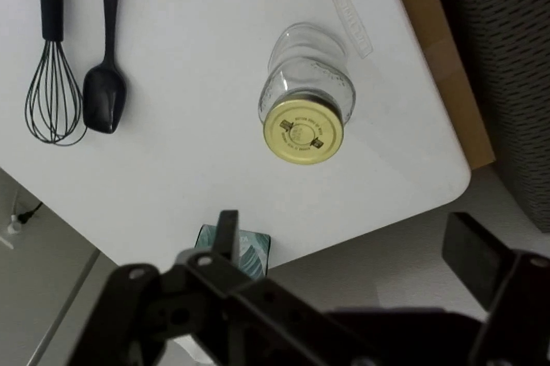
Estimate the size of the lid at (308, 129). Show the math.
Physical span ~ 6.4 cm
Edges: (263, 129), (342, 129)
Span in the image = 342 - 263 = 79 px
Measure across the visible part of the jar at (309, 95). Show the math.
Physical span ~ 8.0 cm
Edges: (264, 84), (353, 106)
Span in the image = sqrt((353 - 264)**2 + (106 - 84)**2) = 92 px
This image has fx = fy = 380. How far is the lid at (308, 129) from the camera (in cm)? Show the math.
Depth = focal length * physical span / span in the image = 380 * 6.4 / 79 = 30.8 cm
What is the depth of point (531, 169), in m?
0.60
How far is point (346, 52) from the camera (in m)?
0.45
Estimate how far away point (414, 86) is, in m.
0.47
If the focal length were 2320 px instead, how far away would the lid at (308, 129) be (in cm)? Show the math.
Depth = focal length * physical span / span in the image = 2320 * 6.4 / 79 = 187.9 cm
